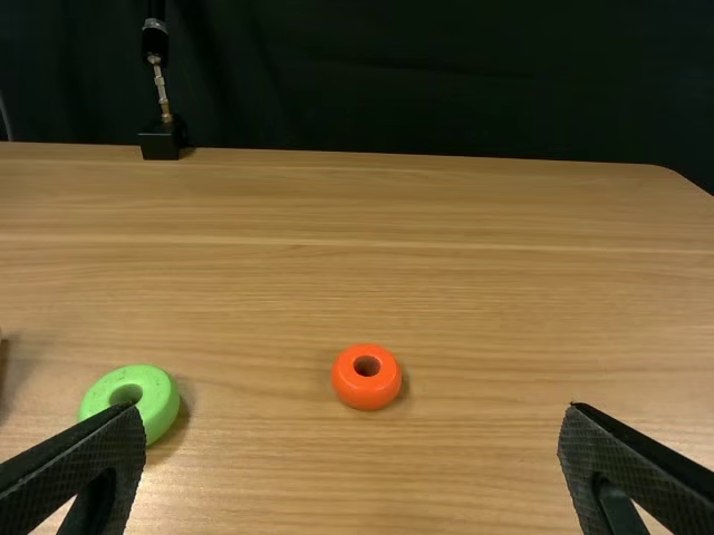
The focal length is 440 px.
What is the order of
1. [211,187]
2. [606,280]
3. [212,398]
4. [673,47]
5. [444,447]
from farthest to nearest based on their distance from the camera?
[673,47] > [211,187] > [606,280] > [212,398] > [444,447]

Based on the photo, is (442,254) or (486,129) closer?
(442,254)

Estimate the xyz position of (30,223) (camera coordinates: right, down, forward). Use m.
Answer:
(-0.318, -0.046, 0.426)

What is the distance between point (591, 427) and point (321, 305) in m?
0.271

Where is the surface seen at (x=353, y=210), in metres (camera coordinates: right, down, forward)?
(0.003, -0.065, 0.473)

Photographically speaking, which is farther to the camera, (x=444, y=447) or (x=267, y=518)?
(x=444, y=447)

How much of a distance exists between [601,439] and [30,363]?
1.095 feet

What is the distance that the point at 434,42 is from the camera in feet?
2.033

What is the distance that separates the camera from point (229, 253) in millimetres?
398

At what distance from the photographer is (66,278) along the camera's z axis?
360 mm

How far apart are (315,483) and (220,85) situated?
0.628 m

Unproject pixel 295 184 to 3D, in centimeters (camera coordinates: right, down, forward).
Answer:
(-6.5, -10.2, 51.7)

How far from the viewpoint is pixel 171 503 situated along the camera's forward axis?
0.218 meters

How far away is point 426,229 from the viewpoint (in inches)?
17.55

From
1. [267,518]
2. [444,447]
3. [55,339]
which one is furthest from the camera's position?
[55,339]

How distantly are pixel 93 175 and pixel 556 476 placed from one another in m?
0.558

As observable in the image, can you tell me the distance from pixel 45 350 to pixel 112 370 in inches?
2.17

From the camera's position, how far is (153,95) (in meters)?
0.676

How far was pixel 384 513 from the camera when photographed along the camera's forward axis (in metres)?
0.218

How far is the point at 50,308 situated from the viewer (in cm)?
33.0

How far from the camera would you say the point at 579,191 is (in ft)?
1.760

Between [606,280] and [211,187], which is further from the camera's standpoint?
[211,187]

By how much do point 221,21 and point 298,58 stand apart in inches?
4.76
